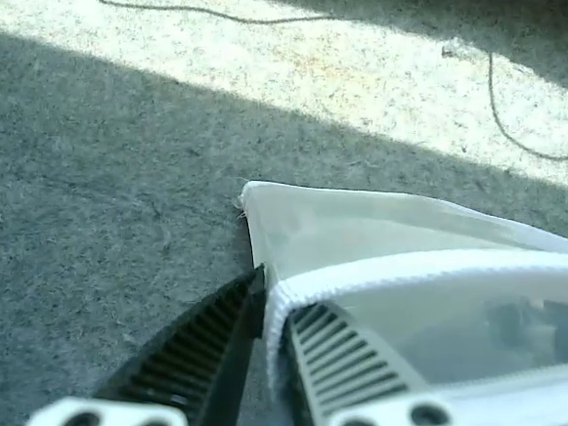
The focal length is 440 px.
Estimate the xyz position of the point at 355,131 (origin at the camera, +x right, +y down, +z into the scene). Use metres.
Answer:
(0.052, -0.060, 0.325)

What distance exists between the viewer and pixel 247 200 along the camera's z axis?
0.30 metres

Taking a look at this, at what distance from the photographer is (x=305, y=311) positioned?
11.4 cm

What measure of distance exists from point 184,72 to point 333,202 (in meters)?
0.15

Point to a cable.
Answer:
[496,115]

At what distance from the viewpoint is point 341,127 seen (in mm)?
325

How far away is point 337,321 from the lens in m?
0.11

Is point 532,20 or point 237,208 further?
point 532,20

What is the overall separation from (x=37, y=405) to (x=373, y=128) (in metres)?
0.29

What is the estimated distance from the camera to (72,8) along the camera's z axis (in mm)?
326

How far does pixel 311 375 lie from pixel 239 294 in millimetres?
41

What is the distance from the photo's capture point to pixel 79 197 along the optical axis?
302mm

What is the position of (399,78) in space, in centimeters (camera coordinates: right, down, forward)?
(8.7, -10.1, 33.5)

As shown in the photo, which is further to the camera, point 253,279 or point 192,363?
point 253,279

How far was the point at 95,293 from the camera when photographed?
29.2cm

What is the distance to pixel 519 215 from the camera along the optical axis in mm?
324

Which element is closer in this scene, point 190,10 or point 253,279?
point 253,279

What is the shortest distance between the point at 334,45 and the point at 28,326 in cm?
29.0
